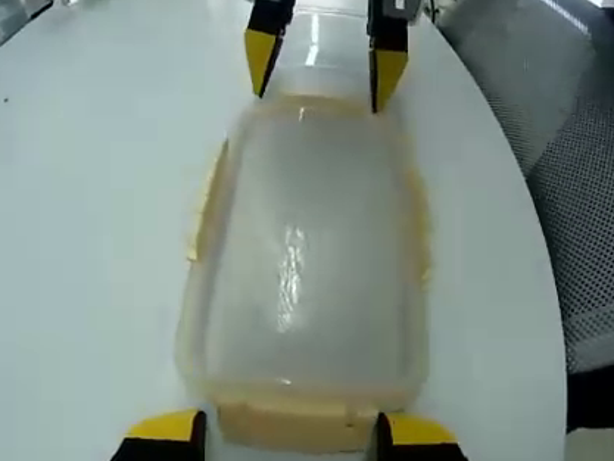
(1) Along the viewing direction, how far away is the white table near (49, 259)? (Unit: centimeters) Just the number.
Solution: 14.5
(2) The surface at (161, 18) or the surface at (293, 150): which one is farther away from the camera?
Solution: surface at (161, 18)
(3) I'd like to know how much farther the surface at (218, 205) is than the surface at (121, 388) from where the camera is. (Unit: centimeters) Just the number.
Solution: 5.1
(4) distance from camera to the surface at (439, 152)? (Unit: centimeters) Just the number.
Solution: 19.6
